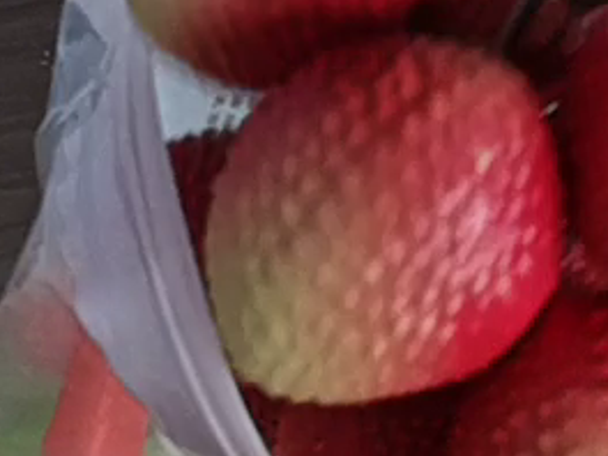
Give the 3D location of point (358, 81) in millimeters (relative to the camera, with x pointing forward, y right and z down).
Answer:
(58, 4, -11)

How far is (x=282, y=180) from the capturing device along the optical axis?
0.06 m

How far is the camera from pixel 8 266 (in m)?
0.42

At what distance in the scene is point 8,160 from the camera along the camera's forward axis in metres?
0.45

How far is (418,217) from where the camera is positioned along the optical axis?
0.06m

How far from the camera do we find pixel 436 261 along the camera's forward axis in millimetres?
56

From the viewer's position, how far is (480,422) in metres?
0.07

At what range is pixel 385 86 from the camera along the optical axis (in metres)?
0.06

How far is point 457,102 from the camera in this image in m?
0.06

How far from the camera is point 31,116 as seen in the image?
0.47 m

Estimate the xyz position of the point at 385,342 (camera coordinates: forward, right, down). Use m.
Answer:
(0.058, 0.006, 0.009)
